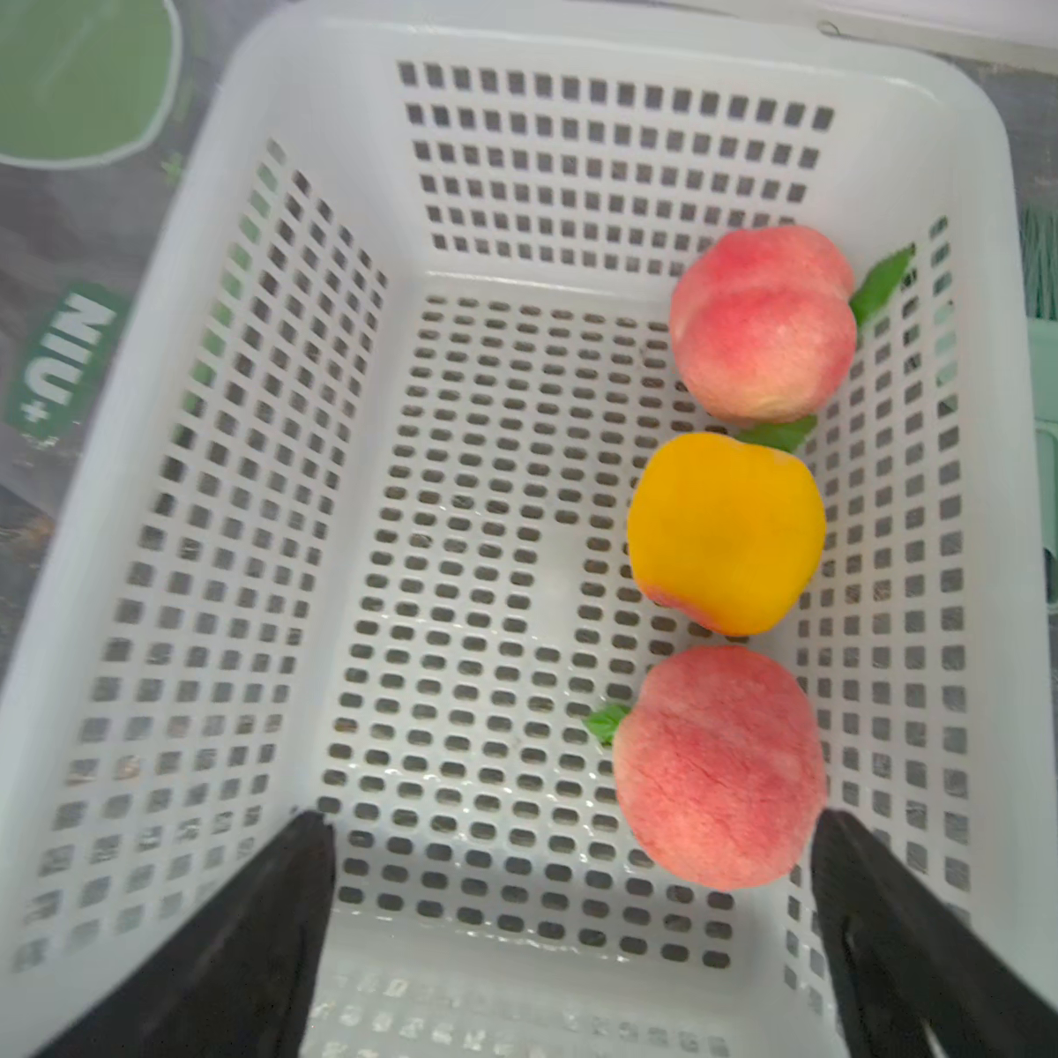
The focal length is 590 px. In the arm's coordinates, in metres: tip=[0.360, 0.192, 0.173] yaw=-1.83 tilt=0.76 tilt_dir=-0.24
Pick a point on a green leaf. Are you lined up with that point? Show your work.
Green leaf: at (882, 280)
Where the gripper would land if it went straight down: (576, 767)
Error right in the picture ~ 0.115 m
Error up in the picture ~ 0.166 m
Picture right, in the arm's axes = (cos(yaw), sin(yaw)) = (cos(-1.83), sin(-1.83)) = (-0.256, -0.967)
Picture up, in the arm's axes = (-sin(yaw), cos(yaw)) = (0.967, -0.256)
Move = error right * picture right + error up * picture up = 0.115 * (-0.256, -0.967) + 0.166 * (0.967, -0.256) = (0.131, -0.154) m
Goal = tip + move = (0.360, 0.192) + (0.131, -0.154) = (0.491, 0.038) m
Distance to move = sqrt(0.131**2 + (-0.154)**2) = 0.202 m
Lined up (within 0.02 m)? 0.202 >= 0.02, so no
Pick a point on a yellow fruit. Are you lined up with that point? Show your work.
Yellow fruit: at (724, 516)
Where the gripper would land if it went straight down: (576, 767)
Error right in the picture ~ 0.051 m
Error up in the picture ~ 0.081 m
Picture right, in the arm's axes = (cos(yaw), sin(yaw)) = (cos(-1.83), sin(-1.83)) = (-0.256, -0.967)
Picture up, in the arm's axes = (-sin(yaw), cos(yaw)) = (0.967, -0.256)
Move = error right * picture right + error up * picture up = 0.051 * (-0.256, -0.967) + 0.081 * (0.967, -0.256) = (0.065, -0.070) m
Goal = tip + move = (0.360, 0.192) + (0.065, -0.070) = (0.425, 0.122) m
Distance to move = sqrt(0.065**2 + (-0.070)**2) = 0.096 m
Lined up (within 0.02 m)? 0.096 >= 0.02, so no
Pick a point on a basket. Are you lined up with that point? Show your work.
Basket: at (342, 614)
Where the gripper would land if it went straight down: (576, 767)
Error right in the picture ~ -0.103 m
Error up in the picture ~ 0.057 m
Picture right, in the arm's axes = (cos(yaw), sin(yaw)) = (cos(-1.83), sin(-1.83)) = (-0.256, -0.967)
Picture up, in the arm's axes = (-sin(yaw), cos(yaw)) = (0.967, -0.256)
Move = error right * picture right + error up * picture up = -0.103 * (-0.256, -0.967) + 0.057 * (0.967, -0.256) = (0.081, 0.085) m
Goal = tip + move = (0.360, 0.192) + (0.081, 0.085) = (0.441, 0.277) m
Distance to move = sqrt(0.081**2 + 0.085**2) = 0.117 m
Lined up (within 0.02 m)? 0.117 >= 0.02, so no
